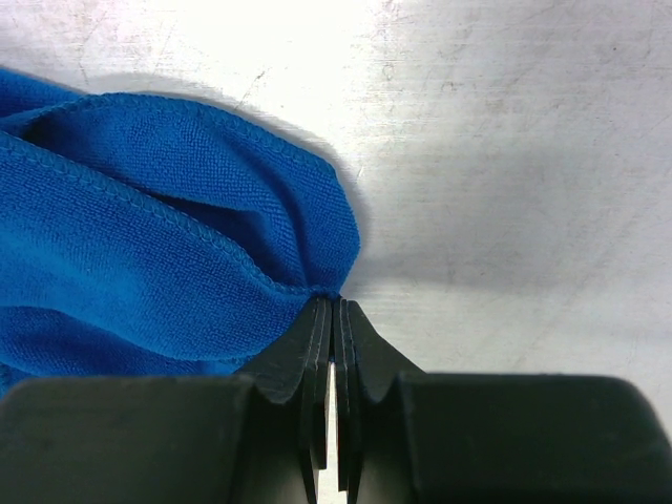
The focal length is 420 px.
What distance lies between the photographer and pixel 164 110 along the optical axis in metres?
0.140

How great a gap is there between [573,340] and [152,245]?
165mm

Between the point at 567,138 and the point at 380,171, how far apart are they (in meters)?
0.060

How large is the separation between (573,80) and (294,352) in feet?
0.371

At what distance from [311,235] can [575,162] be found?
0.092m

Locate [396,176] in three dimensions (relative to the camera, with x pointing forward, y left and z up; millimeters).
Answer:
(146, -22, 26)

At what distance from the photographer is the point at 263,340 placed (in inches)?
6.04

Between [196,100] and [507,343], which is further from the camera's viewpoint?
[507,343]

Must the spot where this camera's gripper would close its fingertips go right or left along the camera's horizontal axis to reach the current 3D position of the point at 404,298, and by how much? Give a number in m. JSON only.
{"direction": "right", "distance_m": 0.032}

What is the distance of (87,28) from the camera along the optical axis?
0.464ft

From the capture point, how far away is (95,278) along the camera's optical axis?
0.151m

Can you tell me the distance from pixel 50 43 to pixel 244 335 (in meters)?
0.126

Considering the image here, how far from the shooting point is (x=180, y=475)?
29 mm

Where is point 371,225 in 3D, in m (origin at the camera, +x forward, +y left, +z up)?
(0.157, -0.014, 0.010)

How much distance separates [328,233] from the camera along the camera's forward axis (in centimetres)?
15.2

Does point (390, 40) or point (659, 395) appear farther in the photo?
point (659, 395)

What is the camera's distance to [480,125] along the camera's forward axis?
0.436ft

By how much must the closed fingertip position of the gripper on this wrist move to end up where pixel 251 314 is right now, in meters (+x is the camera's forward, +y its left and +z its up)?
(0.002, 0.027, -0.005)

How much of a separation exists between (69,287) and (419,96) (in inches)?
5.72

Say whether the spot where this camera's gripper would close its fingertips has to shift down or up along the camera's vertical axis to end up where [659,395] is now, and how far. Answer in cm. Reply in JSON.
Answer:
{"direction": "down", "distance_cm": 4.1}

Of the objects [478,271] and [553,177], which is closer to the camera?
[553,177]

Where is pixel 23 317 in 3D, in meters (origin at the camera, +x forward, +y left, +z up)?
(0.174, 0.132, -0.029)

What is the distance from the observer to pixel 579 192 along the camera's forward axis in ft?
0.450

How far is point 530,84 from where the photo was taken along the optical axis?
0.125 meters

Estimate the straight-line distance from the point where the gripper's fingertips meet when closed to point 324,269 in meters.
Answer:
0.014
